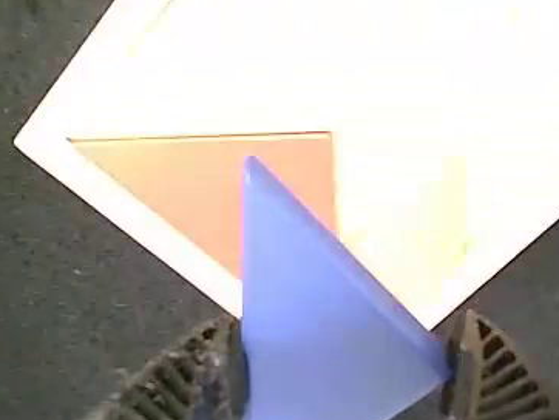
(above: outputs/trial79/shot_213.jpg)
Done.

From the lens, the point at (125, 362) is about 22 cm away.
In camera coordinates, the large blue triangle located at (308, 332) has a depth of 12 cm.
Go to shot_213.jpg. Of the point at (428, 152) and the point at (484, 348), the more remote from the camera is the point at (428, 152).
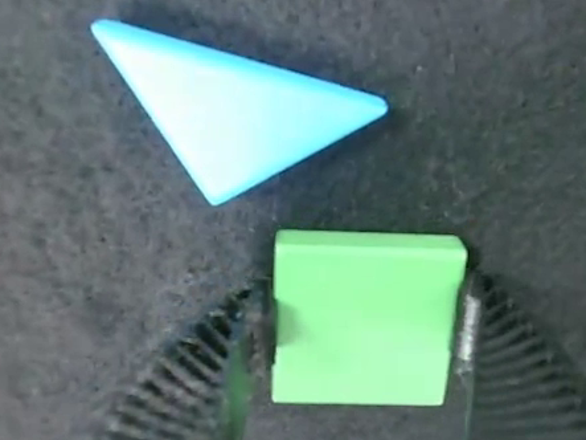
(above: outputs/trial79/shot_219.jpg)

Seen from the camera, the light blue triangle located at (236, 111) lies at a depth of 10 cm.
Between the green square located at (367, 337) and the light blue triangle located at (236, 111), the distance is 5 cm.
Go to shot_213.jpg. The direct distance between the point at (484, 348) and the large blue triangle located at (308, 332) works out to 3 cm.
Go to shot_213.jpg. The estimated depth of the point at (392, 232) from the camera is 20 cm.
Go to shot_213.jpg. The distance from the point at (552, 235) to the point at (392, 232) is 5 cm.
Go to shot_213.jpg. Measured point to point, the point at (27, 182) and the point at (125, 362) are 6 cm apart.
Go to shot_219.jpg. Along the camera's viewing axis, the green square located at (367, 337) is 11 cm out.
